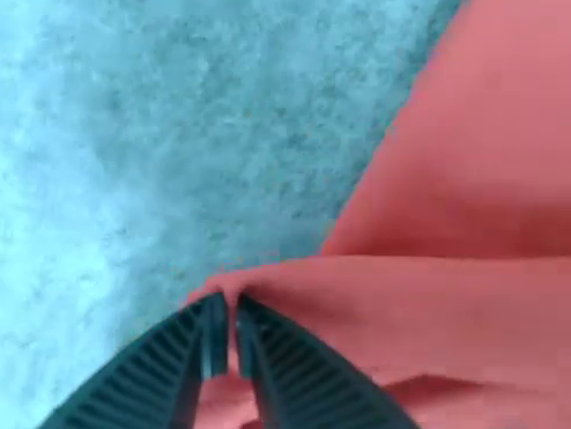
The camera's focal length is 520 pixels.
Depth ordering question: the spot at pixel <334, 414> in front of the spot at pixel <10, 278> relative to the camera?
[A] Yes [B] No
A
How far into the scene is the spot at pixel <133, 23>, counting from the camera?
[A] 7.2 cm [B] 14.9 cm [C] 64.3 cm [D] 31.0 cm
B
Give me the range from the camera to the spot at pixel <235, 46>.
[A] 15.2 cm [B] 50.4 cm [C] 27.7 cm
A
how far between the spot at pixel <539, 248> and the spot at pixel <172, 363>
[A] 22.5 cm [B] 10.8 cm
B
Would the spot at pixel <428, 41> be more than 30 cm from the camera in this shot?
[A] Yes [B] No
B
